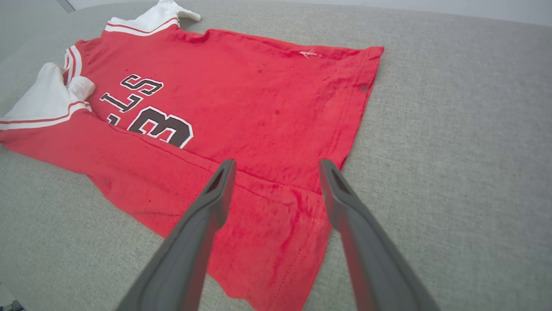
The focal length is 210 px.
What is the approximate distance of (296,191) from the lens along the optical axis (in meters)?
0.17

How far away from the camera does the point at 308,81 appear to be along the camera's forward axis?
22.0cm

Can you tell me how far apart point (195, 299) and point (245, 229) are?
3.93 inches

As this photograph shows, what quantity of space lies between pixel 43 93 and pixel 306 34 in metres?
0.37

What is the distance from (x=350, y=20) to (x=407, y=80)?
5.26 inches

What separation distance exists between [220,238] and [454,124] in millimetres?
219

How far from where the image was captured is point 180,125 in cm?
21.8

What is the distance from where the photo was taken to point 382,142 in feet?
0.58

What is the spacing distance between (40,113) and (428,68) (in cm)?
47.1

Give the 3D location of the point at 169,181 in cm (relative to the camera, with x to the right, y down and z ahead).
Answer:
(-9.3, 2.5, 18.6)

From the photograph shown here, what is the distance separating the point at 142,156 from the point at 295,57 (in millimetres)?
195

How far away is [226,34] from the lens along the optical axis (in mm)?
281

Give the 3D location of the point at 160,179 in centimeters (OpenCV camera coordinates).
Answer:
(-10.3, 2.4, 18.8)

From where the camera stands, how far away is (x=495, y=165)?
0.16 meters

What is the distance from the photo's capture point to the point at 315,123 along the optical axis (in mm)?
194

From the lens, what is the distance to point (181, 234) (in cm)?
6.8

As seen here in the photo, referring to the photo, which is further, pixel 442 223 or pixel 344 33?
pixel 344 33

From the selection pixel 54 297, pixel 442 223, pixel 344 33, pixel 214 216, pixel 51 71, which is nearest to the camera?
pixel 214 216

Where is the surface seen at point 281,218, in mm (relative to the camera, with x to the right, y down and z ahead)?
(6, 50, 160)

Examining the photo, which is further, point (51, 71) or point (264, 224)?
point (51, 71)

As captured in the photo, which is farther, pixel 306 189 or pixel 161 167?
pixel 161 167

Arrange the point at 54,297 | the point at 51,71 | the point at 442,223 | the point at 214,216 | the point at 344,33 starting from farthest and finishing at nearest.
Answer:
the point at 51,71 > the point at 344,33 > the point at 54,297 > the point at 442,223 > the point at 214,216

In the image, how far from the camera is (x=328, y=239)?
0.15 m
